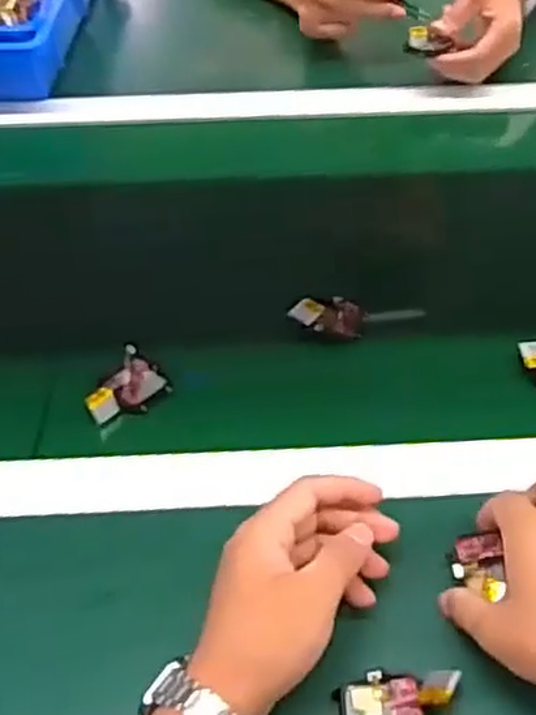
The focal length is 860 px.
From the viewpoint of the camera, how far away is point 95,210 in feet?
2.634

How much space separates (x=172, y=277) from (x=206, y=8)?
1.433ft

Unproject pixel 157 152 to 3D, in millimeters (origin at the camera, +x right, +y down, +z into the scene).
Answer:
(-97, -186, 800)

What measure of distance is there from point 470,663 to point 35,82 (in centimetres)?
66.0

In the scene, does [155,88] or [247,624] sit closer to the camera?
[247,624]

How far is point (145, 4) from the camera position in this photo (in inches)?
42.90

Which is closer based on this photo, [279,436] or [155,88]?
[279,436]

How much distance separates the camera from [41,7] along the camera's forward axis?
0.853m

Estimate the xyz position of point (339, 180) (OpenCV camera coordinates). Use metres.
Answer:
(0.074, -0.178, 0.867)

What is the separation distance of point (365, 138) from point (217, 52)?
34.8 cm

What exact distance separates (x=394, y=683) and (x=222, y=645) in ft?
0.326

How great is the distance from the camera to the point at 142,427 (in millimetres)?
599

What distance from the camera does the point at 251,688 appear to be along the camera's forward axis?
0.400 meters

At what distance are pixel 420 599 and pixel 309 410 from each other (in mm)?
182

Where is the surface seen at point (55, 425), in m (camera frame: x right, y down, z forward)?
(-0.141, 0.046, 0.604)

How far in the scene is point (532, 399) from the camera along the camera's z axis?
57.7 centimetres

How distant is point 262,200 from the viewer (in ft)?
2.762

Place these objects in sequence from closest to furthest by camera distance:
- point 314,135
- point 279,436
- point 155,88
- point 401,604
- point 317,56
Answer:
point 401,604 → point 279,436 → point 314,135 → point 317,56 → point 155,88

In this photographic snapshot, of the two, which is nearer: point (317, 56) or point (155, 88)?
point (317, 56)

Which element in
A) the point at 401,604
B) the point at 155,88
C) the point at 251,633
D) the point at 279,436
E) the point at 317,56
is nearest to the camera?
the point at 251,633

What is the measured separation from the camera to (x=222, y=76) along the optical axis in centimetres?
112.9

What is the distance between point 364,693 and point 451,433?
21.7 centimetres

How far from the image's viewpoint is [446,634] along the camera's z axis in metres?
0.458
